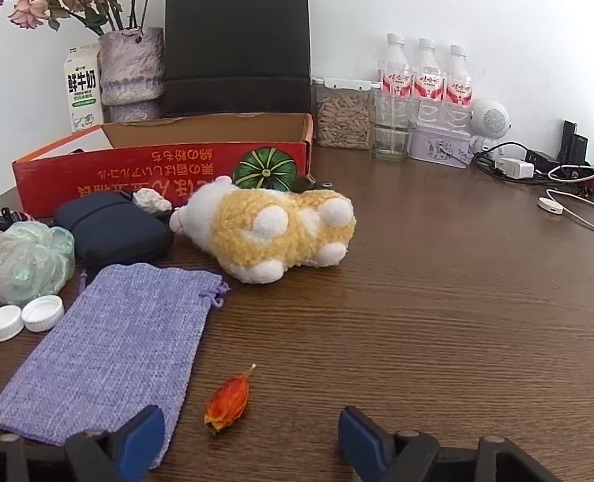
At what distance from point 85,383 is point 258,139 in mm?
451

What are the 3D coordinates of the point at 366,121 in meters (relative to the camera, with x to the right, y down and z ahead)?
(0.119, -0.207, 0.647)

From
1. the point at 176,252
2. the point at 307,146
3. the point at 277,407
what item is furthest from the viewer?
the point at 307,146

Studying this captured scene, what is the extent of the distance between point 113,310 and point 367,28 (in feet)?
2.25

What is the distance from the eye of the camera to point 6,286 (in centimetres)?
20.6

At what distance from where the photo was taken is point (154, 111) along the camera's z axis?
2.221ft

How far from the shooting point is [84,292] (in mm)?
224

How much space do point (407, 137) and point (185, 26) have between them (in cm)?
41.2

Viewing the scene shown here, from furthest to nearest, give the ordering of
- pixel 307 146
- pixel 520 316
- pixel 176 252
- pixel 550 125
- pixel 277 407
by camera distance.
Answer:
pixel 550 125 > pixel 307 146 > pixel 176 252 > pixel 520 316 > pixel 277 407

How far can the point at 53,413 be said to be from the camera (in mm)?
141

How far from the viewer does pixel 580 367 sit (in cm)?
19.5

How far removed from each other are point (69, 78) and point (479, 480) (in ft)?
2.71

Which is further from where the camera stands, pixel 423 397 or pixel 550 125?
pixel 550 125

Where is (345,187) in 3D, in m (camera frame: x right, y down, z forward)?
(0.057, -0.063, 0.459)

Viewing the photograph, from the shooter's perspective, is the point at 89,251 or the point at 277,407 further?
the point at 89,251

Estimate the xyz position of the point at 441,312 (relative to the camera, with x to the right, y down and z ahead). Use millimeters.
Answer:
(93, 42, 238)

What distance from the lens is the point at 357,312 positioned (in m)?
0.23

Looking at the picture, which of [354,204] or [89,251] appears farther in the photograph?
[354,204]

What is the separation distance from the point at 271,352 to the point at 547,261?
0.29 metres

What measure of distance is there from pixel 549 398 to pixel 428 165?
0.49 meters

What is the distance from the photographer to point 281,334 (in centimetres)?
21.2

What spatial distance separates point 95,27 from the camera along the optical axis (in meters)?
0.58

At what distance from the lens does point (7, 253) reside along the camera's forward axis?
0.682 ft
